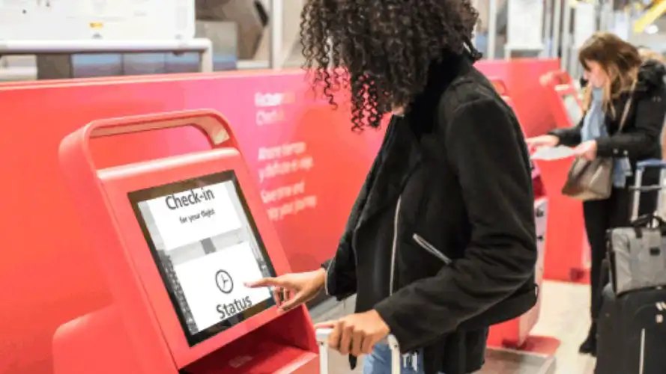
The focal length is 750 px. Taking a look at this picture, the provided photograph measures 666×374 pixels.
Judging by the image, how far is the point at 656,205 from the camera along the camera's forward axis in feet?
11.9

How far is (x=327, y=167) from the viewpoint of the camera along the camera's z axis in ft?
10.2

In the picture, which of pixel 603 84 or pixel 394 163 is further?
pixel 603 84

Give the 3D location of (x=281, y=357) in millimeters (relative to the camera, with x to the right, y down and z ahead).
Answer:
(-119, 393, 1734)

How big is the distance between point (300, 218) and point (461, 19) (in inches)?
68.2

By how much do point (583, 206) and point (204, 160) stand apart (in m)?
2.54

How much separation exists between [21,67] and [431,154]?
1553mm

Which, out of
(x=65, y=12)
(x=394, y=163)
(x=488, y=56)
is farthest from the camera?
(x=488, y=56)

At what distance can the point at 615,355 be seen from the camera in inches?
121

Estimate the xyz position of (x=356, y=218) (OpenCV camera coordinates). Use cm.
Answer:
(5, 6, 153)

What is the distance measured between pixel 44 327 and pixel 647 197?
2853 mm

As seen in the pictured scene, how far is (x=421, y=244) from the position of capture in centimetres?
132

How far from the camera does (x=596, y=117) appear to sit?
3693mm

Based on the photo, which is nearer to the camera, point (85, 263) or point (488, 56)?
point (85, 263)

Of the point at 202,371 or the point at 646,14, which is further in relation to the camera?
the point at 646,14

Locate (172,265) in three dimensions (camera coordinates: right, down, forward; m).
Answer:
(-0.33, 0.16, 1.54)

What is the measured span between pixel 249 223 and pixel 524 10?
5473 mm

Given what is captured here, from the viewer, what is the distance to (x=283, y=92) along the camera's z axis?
2.77 m

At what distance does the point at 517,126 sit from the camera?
128cm

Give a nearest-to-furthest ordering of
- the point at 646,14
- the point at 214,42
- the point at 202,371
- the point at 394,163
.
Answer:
the point at 394,163 < the point at 202,371 < the point at 214,42 < the point at 646,14

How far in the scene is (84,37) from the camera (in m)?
2.09

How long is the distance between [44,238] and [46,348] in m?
0.26

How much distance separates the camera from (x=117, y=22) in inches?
85.5
